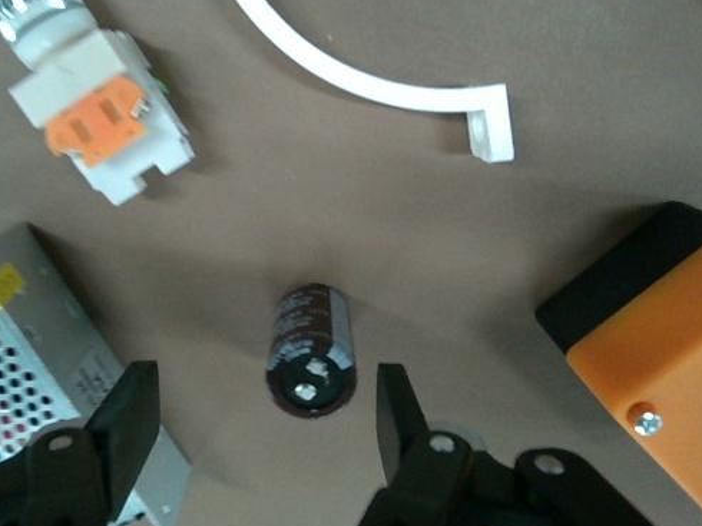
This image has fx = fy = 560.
<question>Can you tell how far the capacitor at pixel x=313, y=350 is from the camera, in centimetres? Round it. Leave out the unit.</question>
<answer>17</answer>
<question>Not the length, the width: how wide is the capacitor at pixel x=313, y=350, in centimetres? Round it. Leave out the unit.</question>
<answer>3</answer>
